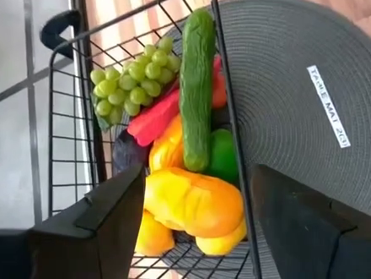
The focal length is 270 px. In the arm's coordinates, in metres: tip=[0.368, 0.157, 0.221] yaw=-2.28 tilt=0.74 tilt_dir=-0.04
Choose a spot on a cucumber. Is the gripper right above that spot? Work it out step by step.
Cucumber: at (196, 85)
Spot straight below the gripper: (288, 183)
Offset right in the image ≈ -0.064 m
Offset up in the image ≈ 0.095 m
Image right, in the arm's axes = (cos(yaw), sin(yaw)) = (cos(-2.28), sin(-2.28)) = (-0.651, -0.759)
Image up, in the arm's axes = (-sin(yaw), cos(yaw)) = (0.759, -0.651)
Move = offset right × image right + offset up × image up = -0.064 × (-0.651, -0.759) + 0.095 × (0.759, -0.651) = (0.114, -0.013) m
Target = tip + move = (0.368, 0.157) + (0.114, -0.013) = (0.482, 0.144) m
Length of the move = √(0.114² + (-0.013)²) = 0.115 m
Lined up (within 0.02 m)? 0.115 ≥ 0.02, so no
